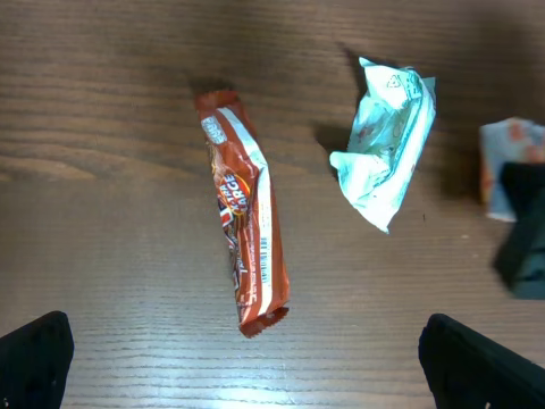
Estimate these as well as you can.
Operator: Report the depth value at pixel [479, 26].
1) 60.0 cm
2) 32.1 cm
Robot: 2)
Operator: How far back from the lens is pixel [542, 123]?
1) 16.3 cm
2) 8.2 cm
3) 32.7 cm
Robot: 3)
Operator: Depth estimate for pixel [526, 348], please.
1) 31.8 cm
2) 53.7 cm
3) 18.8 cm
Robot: 1)
